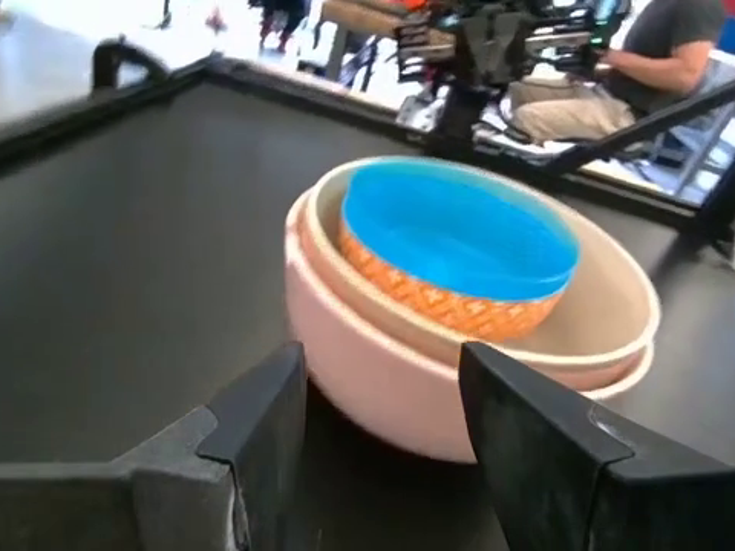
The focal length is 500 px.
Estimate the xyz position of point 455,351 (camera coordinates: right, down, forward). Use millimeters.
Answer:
(32, 28, 185)

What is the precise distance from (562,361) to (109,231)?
30.4 centimetres

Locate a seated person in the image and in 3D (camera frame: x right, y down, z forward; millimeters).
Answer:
[653, 45], at (847, -686, 1526)

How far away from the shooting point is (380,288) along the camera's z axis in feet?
0.705

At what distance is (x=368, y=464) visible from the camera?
24.9cm

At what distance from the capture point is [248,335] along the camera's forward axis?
0.959 feet

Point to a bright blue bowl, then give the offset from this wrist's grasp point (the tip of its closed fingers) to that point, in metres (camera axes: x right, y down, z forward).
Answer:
(457, 230), offset (0.050, -0.047, 0.190)

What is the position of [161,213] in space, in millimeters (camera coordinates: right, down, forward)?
(-161, -48, 376)

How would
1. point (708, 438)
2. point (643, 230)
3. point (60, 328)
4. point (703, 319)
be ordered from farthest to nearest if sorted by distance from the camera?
point (643, 230), point (703, 319), point (708, 438), point (60, 328)

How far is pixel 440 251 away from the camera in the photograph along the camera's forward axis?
296 mm

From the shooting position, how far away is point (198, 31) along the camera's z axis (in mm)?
2905

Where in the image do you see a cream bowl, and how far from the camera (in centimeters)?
[608,306], 25.1 centimeters

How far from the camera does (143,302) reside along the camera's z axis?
0.291 m

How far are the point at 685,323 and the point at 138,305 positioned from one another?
446 mm

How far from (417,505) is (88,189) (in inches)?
13.23

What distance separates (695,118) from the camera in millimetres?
618

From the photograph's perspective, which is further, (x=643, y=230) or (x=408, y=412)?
(x=643, y=230)

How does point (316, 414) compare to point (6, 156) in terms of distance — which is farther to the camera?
point (6, 156)

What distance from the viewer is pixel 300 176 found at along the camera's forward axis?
0.501 metres
